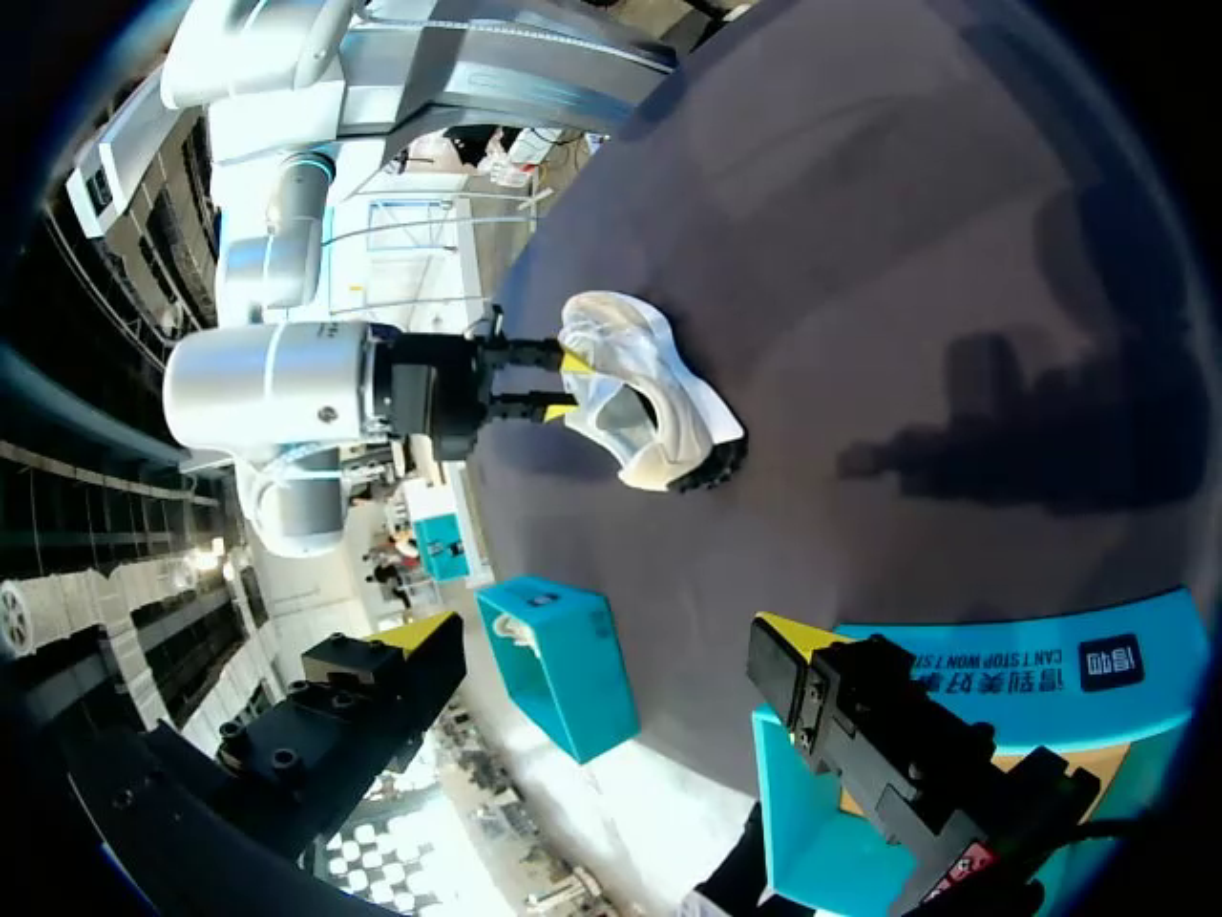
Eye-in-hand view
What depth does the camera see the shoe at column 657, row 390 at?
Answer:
36.0 centimetres.
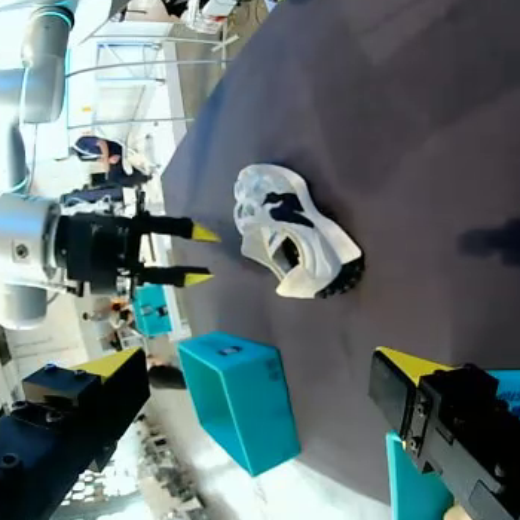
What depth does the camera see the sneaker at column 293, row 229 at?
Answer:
42.9 centimetres.
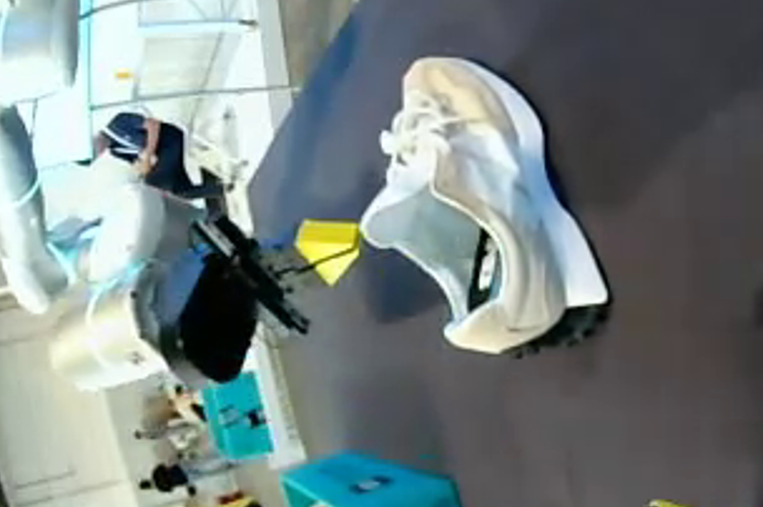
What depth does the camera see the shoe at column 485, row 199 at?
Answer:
37.4 centimetres.
